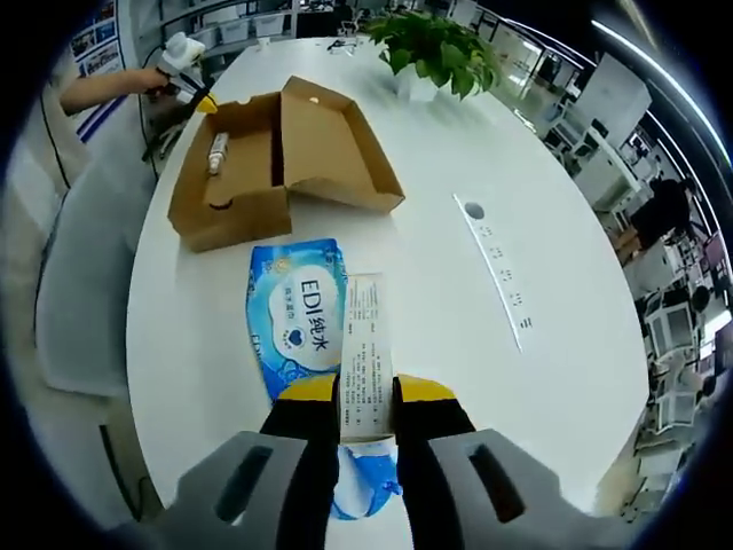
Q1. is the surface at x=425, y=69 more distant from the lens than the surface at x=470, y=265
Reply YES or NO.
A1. YES

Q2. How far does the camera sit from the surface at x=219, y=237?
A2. 27.3 centimeters

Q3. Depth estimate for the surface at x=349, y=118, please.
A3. 42.7 centimeters

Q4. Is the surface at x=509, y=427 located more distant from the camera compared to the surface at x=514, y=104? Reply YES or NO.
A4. NO

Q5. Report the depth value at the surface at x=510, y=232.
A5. 38.5 centimeters

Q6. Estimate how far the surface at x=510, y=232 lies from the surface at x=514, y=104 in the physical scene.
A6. 485.3 centimeters

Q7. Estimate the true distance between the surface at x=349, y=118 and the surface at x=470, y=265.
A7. 37.1 centimeters

